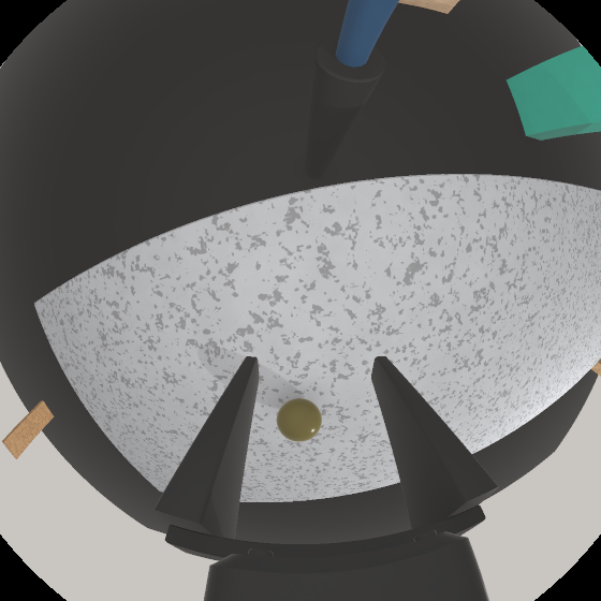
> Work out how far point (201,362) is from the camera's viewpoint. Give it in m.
0.324 metres
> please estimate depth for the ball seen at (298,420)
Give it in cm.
28.8 centimetres
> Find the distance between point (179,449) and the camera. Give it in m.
0.402 metres
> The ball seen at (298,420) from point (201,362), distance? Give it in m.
0.164 metres
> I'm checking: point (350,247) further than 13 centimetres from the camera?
Yep
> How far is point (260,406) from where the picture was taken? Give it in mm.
350 millimetres
